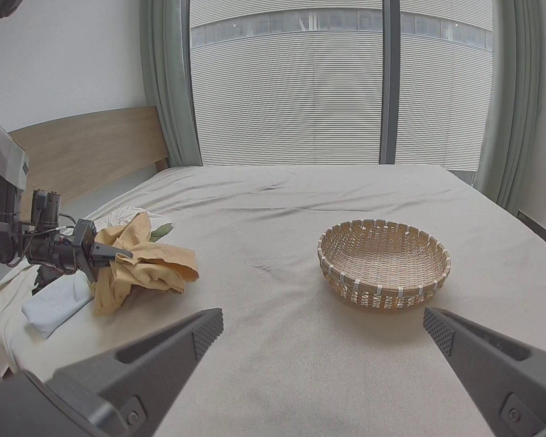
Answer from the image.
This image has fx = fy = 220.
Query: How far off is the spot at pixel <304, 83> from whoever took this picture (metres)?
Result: 1.266 metres
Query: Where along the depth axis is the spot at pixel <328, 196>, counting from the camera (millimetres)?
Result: 859 millimetres
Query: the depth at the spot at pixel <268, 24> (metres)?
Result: 1.140 metres
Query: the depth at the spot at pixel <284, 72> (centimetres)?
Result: 126.6 centimetres
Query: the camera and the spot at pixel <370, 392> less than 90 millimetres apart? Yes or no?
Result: no
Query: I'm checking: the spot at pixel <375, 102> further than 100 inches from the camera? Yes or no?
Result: no
